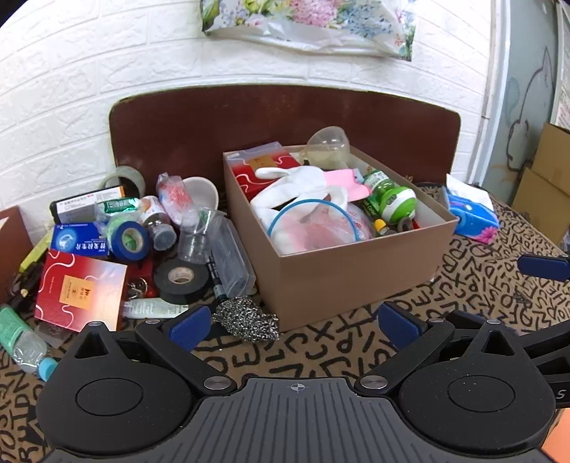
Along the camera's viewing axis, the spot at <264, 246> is 26.4 centimeters out.
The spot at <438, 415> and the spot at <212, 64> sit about 50.7 centimeters from each other.
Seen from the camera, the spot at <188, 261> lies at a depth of 35.0 centimeters.
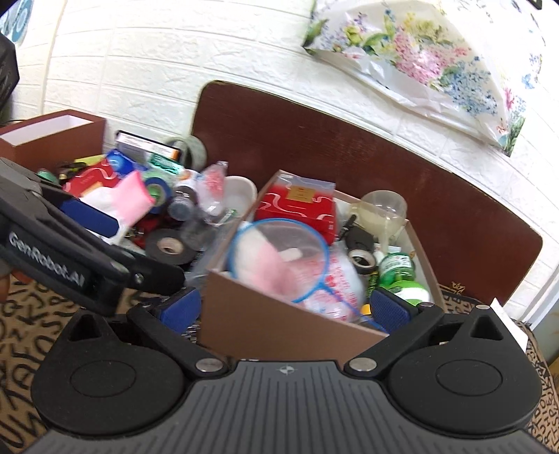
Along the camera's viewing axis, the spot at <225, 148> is 47.6 centimeters out.
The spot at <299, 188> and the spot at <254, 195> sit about 8.5 centimeters from each other.
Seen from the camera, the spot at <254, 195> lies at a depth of 44.9 centimeters.
